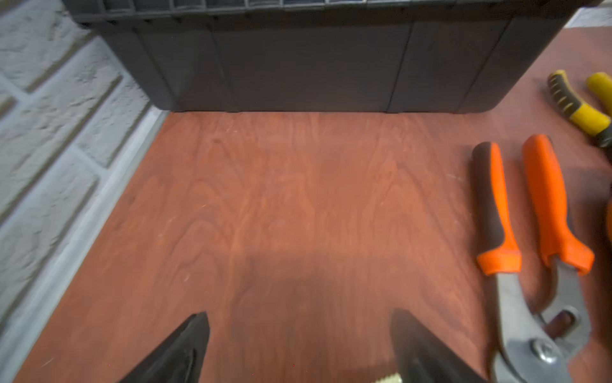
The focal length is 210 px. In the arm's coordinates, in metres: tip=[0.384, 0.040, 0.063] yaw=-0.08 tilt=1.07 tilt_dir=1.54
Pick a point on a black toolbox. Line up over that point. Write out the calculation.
Black toolbox: at (298, 60)
Spot straight below the gripper: (308, 327)
Offset right in the picture ≈ -0.003 m
Offset up in the picture ≈ 0.190 m
Picture right, in the arm's axes = (cos(yaw), sin(yaw)) = (cos(-0.08), sin(-0.08)) = (0.997, -0.080)
Picture up, in the arm's axes = (-sin(yaw), cos(yaw)) = (0.080, 0.997)
Move = offset right × picture right + offset up × picture up = -0.003 × (0.997, -0.080) + 0.190 × (0.080, 0.997) = (0.012, 0.190) m
Target = tip + move = (0.384, 0.040) + (0.012, 0.190) = (0.396, 0.230) m
Length of the move = √(0.012² + 0.190²) = 0.190 m
Lined up to begin with (within 0.02 m)? 0.190 ≥ 0.02, so no
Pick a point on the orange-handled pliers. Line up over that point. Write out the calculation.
Orange-handled pliers: at (546, 212)
Spot straight below the gripper: (308, 327)
Offset right in the picture ≈ 0.174 m
Offset up in the picture ≈ 0.065 m
Picture right, in the arm's axes = (cos(yaw), sin(yaw)) = (cos(-0.08), sin(-0.08)) = (0.997, -0.080)
Picture up, in the arm's axes = (-sin(yaw), cos(yaw)) = (0.080, 0.997)
Move = offset right × picture right + offset up × picture up = 0.174 × (0.997, -0.080) + 0.065 × (0.080, 0.997) = (0.179, 0.051) m
Target = tip + move = (0.384, 0.040) + (0.179, 0.051) = (0.563, 0.091) m
Length of the move = √(0.179² + 0.051²) = 0.186 m
Lined up to begin with (within 0.02 m)? 0.186 ≥ 0.02, so no
